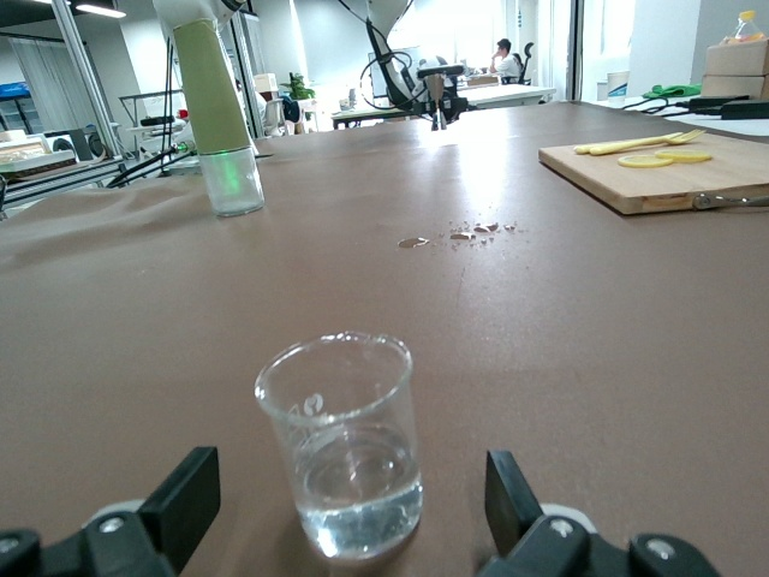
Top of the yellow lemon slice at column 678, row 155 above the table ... 2.4 cm.
